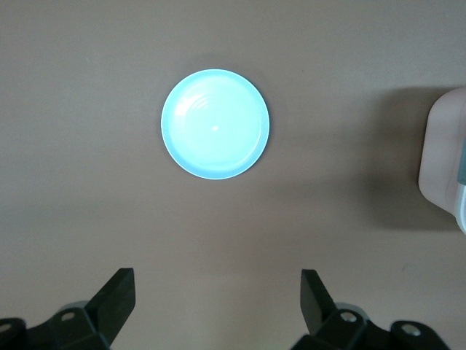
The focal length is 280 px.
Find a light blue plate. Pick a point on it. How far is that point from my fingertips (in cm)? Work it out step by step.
Where the fingertips would meet: pixel (217, 285), depth ≈ 16.4 cm
Light blue plate: pixel (215, 124), depth ≈ 49.1 cm
Forward = object depth − fingertip depth = 49.1 − 16.4 = 32.7 cm
Right of the fingertips ≈ -2.3 cm
Down from the fingertips ≈ -15.6 cm
Total distance = √(forward² + right² + down²) = √(32.7² + (-2.3)² + (-15.6)²) = 36.3 cm
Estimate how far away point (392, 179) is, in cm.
50.6
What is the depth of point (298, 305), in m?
0.571
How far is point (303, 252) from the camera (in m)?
0.545
